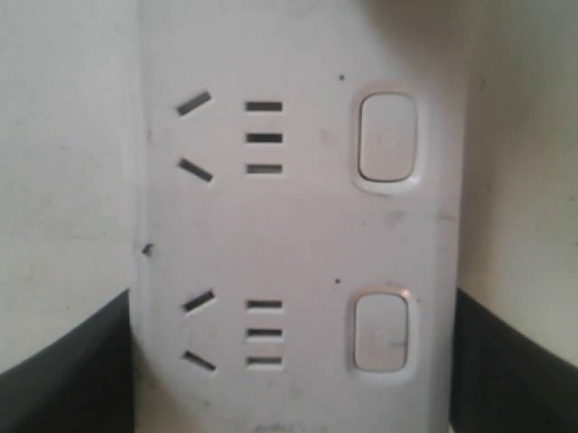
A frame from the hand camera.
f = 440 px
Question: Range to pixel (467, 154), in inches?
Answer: Estimated at 4.3 inches.

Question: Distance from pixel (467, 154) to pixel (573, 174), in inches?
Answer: Looks like 1.0 inches.

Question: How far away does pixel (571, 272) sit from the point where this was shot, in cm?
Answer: Maybe 10.9 centimetres.

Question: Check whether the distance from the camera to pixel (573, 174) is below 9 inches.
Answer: Yes.

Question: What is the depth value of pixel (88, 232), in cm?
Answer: The depth is 12.2 centimetres.

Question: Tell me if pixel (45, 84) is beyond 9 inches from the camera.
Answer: No.

